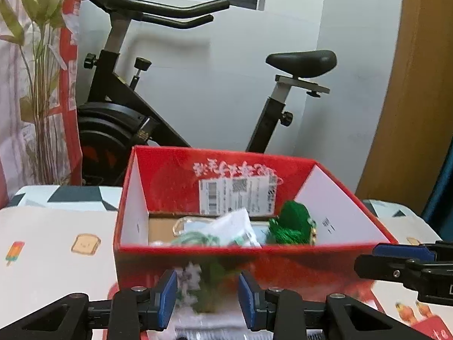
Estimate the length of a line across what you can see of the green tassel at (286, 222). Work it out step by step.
Actual span ≈ 7.1 cm
Endpoints: (269, 221), (315, 224)
Span in the image = √((315 − 269)² + (224 − 221)²) = 46 px
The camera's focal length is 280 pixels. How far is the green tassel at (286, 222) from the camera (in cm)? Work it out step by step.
Distance = focal length × actual span ÷ span in the image = 280 × 7.1 ÷ 46 = 43.2 cm
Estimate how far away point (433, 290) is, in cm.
12.4
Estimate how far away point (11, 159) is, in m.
0.451
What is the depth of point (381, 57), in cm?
64.1
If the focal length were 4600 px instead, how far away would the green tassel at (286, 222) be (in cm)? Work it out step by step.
Distance = focal length × actual span ÷ span in the image = 4600 × 7.1 ÷ 46 = 710.0 cm
